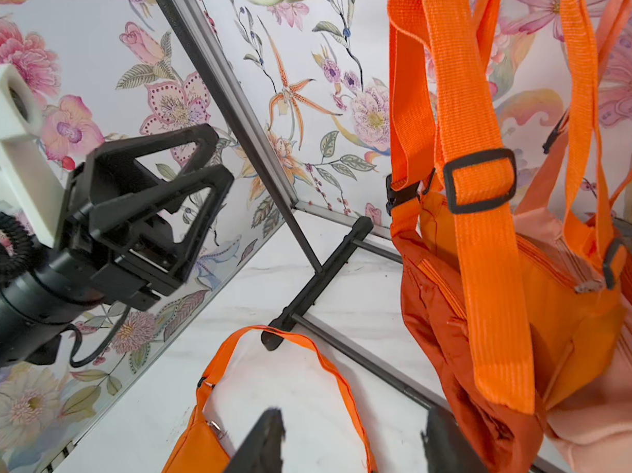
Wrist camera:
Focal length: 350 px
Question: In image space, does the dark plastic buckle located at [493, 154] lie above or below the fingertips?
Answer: Above.

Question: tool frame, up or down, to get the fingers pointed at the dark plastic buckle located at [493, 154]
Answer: Up.

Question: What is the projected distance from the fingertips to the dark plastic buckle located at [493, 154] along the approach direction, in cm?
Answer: 12.7 centimeters.

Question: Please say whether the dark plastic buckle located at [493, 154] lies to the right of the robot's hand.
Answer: Yes.

